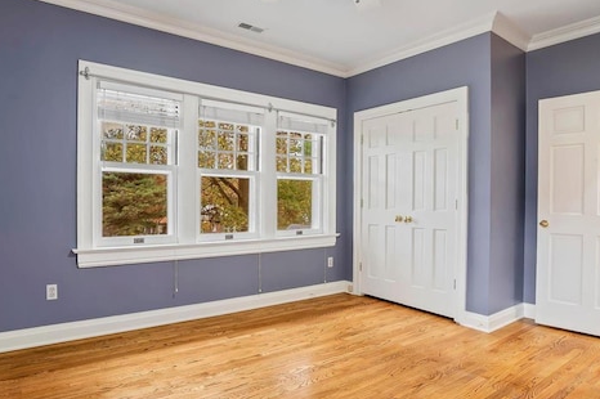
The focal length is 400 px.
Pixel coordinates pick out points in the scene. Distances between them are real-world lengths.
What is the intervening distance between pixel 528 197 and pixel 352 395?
2.63 meters

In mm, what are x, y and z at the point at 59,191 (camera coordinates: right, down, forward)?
(-1837, -64, 3041)

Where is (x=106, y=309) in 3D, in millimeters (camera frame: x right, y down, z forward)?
(-1575, 894, 3232)

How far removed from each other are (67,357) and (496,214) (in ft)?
11.6

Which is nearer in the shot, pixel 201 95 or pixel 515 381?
pixel 515 381

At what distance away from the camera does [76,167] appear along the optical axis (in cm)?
310

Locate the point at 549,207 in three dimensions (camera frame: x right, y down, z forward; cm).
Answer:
(225, 8, 356)

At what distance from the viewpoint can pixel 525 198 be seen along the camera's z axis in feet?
12.3

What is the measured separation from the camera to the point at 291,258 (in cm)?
432

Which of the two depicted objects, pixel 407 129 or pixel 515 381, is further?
pixel 407 129

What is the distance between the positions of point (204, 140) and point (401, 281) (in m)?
2.45

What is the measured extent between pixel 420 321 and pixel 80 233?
300 centimetres

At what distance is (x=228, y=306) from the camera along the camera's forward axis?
3.85 meters

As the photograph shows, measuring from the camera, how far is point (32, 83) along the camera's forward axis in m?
2.94

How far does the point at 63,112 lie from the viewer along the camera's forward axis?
306 cm

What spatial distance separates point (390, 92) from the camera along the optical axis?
4232 mm

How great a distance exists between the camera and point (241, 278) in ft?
12.9

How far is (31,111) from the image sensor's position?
293cm

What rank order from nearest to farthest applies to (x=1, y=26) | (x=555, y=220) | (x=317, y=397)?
(x=317, y=397) → (x=1, y=26) → (x=555, y=220)

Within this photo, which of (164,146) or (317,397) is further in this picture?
(164,146)

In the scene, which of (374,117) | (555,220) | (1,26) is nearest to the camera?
(1,26)

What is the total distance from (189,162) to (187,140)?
199 millimetres

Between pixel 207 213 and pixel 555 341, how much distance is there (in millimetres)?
3180
